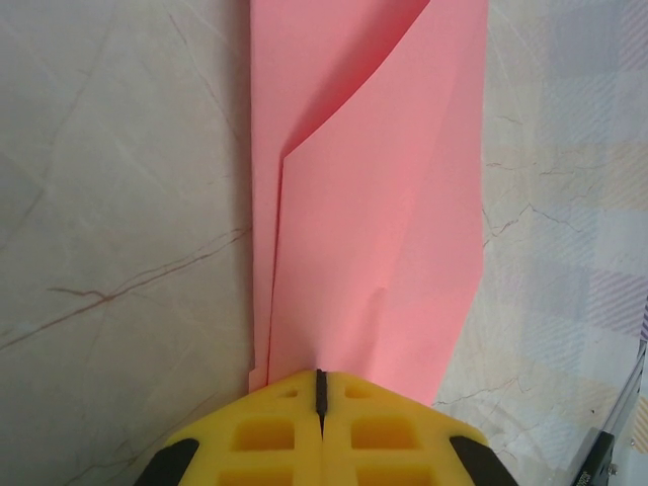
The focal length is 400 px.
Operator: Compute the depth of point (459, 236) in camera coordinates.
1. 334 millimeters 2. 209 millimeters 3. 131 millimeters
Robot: 3. 131 millimeters
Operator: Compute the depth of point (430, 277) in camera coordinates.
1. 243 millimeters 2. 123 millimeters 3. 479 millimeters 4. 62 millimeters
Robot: 2. 123 millimeters
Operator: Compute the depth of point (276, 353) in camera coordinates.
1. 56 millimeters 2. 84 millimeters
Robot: 2. 84 millimeters
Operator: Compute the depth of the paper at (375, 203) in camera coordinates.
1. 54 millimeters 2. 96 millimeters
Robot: 2. 96 millimeters
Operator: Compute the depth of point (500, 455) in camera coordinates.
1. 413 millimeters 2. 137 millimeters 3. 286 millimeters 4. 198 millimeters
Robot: 4. 198 millimeters
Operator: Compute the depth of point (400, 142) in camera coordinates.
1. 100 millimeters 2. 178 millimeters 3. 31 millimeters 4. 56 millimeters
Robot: 1. 100 millimeters
